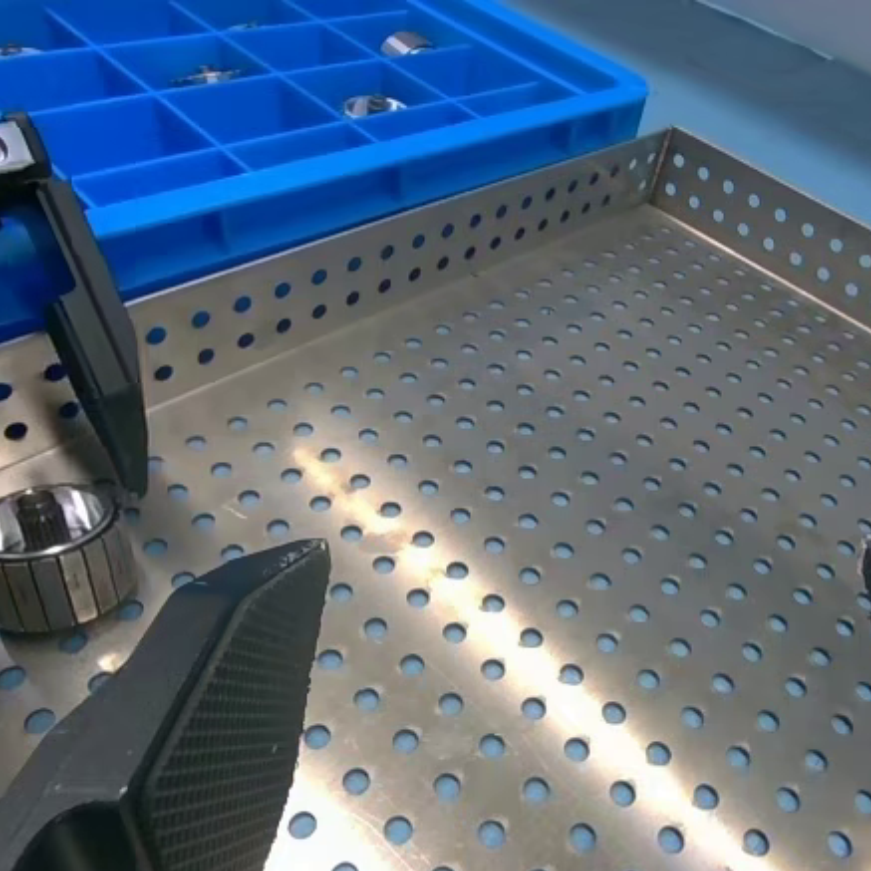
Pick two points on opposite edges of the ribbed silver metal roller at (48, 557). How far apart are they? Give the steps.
Real size ≈ 4.2 cm
Opposite edges: (26, 491), (71, 627)
Apparent size = √((71 - 26)² + (627 - 491)²) = 143 px
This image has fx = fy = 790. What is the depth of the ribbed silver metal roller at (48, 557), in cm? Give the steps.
Distance = focal length · real size / apparent size = 790 · 4.2 / 143 = 23.2 cm
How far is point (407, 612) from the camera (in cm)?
25.6
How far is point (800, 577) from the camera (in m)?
0.296
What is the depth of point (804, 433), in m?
0.352
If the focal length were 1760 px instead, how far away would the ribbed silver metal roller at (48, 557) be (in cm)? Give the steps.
Distance = focal length · real size / apparent size = 1760 · 4.2 / 143 = 51.7 cm
